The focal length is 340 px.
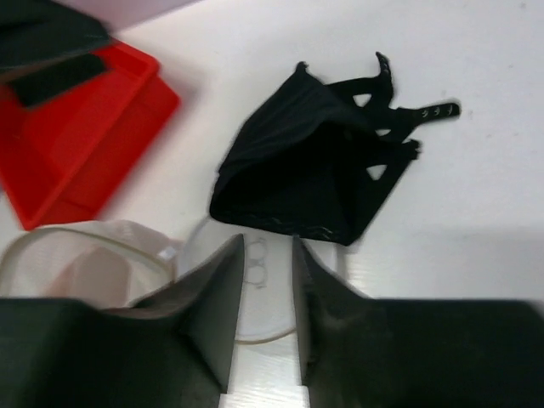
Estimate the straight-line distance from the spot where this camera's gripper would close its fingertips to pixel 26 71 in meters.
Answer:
0.176

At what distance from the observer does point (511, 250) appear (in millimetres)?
266

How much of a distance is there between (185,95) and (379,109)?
307mm

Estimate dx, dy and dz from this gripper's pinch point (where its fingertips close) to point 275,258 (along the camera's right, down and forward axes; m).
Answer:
(0.002, 0.041, 0.201)

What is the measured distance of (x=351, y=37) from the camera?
419mm

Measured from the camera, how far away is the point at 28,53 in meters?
0.190

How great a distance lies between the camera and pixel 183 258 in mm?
333

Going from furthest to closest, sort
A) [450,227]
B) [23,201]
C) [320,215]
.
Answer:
[23,201]
[320,215]
[450,227]

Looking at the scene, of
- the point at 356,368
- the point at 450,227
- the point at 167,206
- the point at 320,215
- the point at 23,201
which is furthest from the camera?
the point at 23,201

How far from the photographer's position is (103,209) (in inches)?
19.90

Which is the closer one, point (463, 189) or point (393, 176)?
point (463, 189)

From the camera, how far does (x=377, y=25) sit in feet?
1.337

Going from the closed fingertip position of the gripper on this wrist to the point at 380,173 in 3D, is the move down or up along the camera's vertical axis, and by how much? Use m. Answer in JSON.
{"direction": "up", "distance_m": 0.047}

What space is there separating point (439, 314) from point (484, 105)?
35.2cm

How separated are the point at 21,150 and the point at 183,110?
15.92 inches

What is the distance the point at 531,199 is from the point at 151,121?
0.468 meters

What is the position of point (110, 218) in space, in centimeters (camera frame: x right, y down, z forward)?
(-24.8, 2.4, 49.0)

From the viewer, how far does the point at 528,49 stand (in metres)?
0.319

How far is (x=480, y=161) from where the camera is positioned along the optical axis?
11.81 inches

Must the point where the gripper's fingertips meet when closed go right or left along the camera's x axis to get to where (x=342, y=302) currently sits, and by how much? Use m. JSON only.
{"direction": "right", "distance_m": 0.020}

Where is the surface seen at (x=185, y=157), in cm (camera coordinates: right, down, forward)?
(-13.1, -6.3, 46.9)

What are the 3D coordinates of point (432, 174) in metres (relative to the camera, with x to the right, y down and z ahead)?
(0.145, -0.026, 0.314)

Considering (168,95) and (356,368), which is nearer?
(356,368)

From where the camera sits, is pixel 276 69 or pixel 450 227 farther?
pixel 276 69

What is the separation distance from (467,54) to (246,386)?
0.401 m

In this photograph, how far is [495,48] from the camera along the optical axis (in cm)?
33.4

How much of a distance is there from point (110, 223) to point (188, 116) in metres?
0.230
